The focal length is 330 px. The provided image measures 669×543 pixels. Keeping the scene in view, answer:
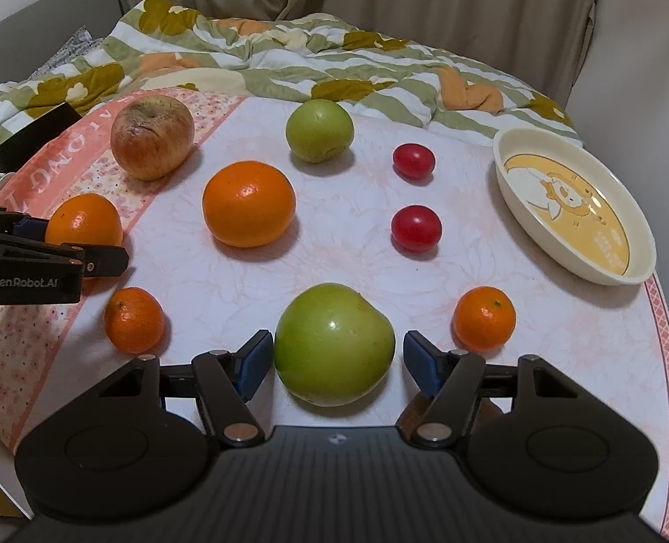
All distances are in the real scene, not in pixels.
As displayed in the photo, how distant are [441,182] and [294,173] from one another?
4.84 inches

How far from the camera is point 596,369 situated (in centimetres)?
17.4

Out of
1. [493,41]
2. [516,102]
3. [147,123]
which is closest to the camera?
[147,123]

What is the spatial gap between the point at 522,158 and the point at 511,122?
0.565 metres

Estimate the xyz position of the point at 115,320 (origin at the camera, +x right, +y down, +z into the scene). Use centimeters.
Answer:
(-11.5, 2.6, 14.5)

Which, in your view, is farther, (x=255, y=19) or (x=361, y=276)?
(x=255, y=19)

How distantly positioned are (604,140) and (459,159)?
0.970 metres

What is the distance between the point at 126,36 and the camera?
0.730 metres

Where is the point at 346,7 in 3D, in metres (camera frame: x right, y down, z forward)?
(0.049, -1.087, 1.040)

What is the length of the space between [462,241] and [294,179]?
0.136 meters

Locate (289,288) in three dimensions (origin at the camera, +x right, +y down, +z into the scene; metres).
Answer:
(-0.027, 0.010, 0.196)

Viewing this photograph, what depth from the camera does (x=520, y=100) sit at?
787 millimetres

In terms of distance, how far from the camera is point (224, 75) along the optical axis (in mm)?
657

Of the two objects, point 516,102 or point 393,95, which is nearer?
point 393,95

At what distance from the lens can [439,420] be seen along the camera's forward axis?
63 mm

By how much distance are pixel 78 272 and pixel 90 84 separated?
0.984m

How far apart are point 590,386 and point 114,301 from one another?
0.993 feet

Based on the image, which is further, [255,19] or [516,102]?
[255,19]

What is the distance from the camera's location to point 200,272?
196 mm

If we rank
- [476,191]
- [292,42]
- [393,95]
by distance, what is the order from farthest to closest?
[292,42] > [393,95] > [476,191]

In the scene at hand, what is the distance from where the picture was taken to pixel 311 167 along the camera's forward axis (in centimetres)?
26.0

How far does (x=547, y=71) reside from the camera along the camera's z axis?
39.43 inches

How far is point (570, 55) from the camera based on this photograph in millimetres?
829
